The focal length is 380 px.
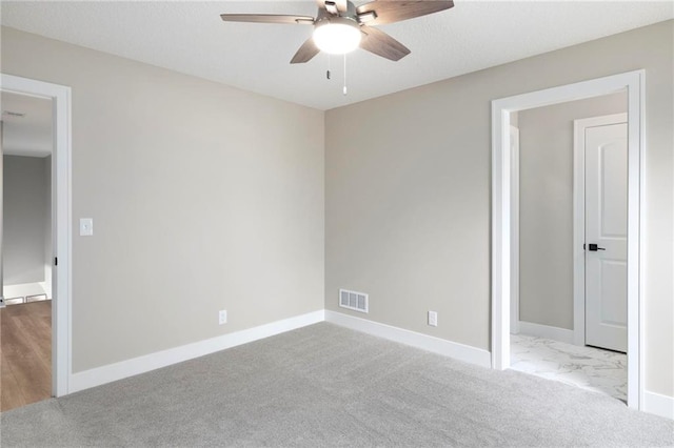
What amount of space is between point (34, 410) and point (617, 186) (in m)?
4.91

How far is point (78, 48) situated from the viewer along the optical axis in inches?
108

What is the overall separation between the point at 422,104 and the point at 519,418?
2.66 meters

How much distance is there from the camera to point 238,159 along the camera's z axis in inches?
147

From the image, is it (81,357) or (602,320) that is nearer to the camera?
(81,357)

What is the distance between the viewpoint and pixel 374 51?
7.41 ft

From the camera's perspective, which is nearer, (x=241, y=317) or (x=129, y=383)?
(x=129, y=383)

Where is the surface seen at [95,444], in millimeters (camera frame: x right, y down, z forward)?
(-1346, 1228, 2137)

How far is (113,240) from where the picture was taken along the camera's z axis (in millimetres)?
2949

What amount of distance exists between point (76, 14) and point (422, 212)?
2977 millimetres

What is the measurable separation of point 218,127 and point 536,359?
11.6ft

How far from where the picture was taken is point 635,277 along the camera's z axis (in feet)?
8.25

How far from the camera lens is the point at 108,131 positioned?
2.91 metres

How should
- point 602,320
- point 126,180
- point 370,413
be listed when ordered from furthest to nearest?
1. point 602,320
2. point 126,180
3. point 370,413

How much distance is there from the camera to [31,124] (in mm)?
5113

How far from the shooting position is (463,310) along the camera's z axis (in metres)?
3.38

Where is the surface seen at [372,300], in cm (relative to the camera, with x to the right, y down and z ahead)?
(38, 82, 411)

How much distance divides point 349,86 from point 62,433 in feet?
11.0

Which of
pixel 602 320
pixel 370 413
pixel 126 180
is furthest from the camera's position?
pixel 602 320

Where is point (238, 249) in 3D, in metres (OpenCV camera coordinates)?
(-0.97, 0.25, 3.76)

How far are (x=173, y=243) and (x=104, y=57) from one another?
4.97ft

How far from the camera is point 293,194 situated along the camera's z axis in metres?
4.28
